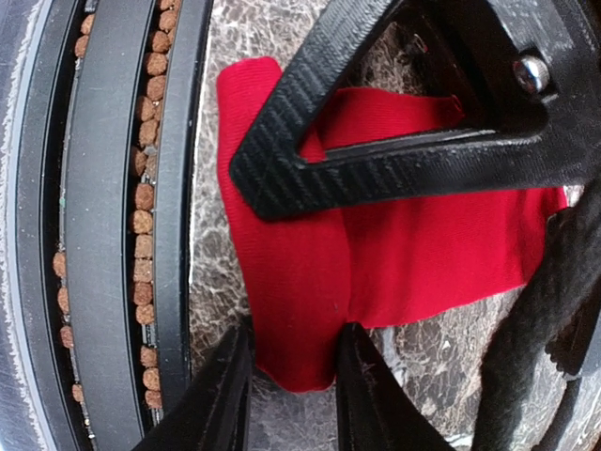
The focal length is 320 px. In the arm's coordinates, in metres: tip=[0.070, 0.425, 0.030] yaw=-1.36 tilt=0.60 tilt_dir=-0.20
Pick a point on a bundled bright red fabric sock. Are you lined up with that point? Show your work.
Bundled bright red fabric sock: pixel (399, 262)
Where the gripper would land, going straight down: (295, 341)
Error right in the picture ≈ 0.037 m
Error up in the picture ≈ 0.017 m
Picture right, in the arm's axes = (cos(yaw), sin(yaw)) = (cos(-1.36), sin(-1.36)) = (0.209, -0.978)
Picture up, in the arm's axes = (-sin(yaw), cos(yaw)) = (0.978, 0.209)
Move = error right × picture right + error up × picture up = 0.037 × (0.209, -0.978) + 0.017 × (0.978, 0.209) = (0.024, -0.033) m
Goal = tip + move = (0.070, 0.425) + (0.024, -0.033) = (0.094, 0.392) m
Length of the move = √(0.024² + (-0.033)²) = 0.041 m
Lined up (within 0.02 m)? 0.041 ≥ 0.02, so no
